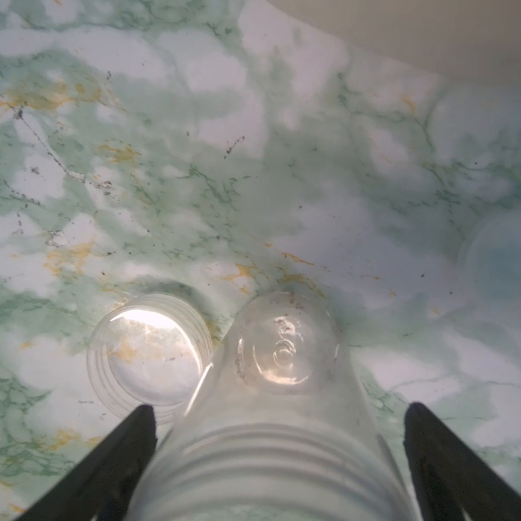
If the hand keeps moving straight where it points, how far until the fingertips are level with the lid located at (150, 348)?
Options: 0.7 inches | 2.7 inches | 5.0 inches | 1.4 inches
2.7 inches
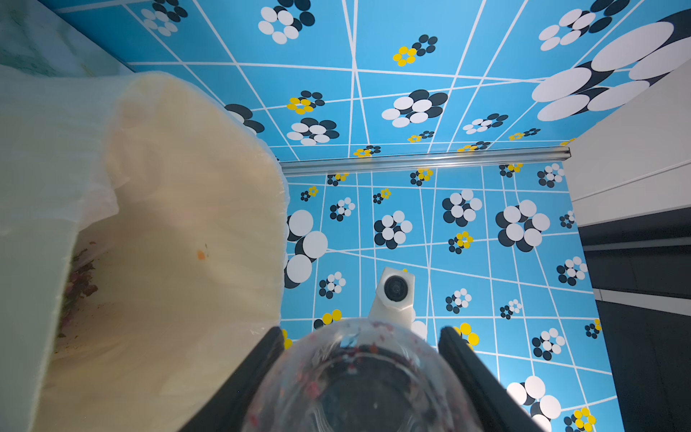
If the hand keeps moving straight where it points, how far until the fingertips are level with the beige plastic-lined bin located at (188, 249)?
Options: 3.9 inches | 6.9 inches | 2.2 inches | 12.2 inches
6.9 inches
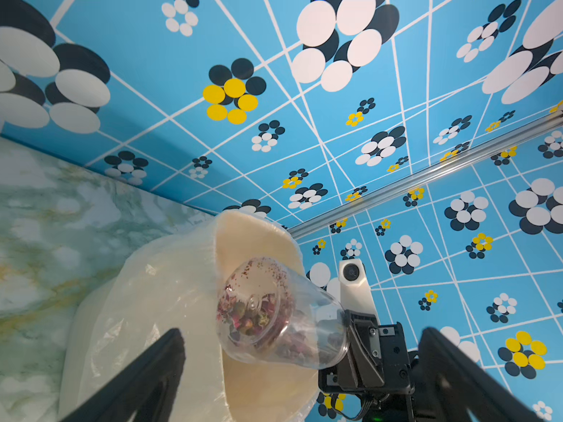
If the hand keeps moving straight where it points, how far until the fingertips are level with the beige plastic-lined bin located at (161, 295)?
Options: 2.2 inches | 3.7 inches
3.7 inches
